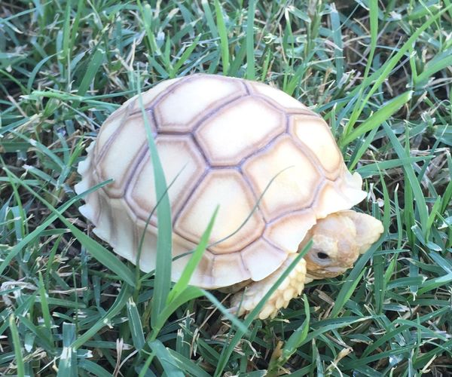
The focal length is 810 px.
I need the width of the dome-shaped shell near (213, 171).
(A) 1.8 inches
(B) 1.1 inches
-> (A)
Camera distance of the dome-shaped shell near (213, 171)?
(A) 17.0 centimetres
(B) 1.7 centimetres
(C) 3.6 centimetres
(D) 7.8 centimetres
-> (A)
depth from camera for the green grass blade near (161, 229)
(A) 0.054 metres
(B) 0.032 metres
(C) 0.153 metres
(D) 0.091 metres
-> (C)
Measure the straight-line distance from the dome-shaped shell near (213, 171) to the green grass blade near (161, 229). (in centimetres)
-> 2.2 centimetres
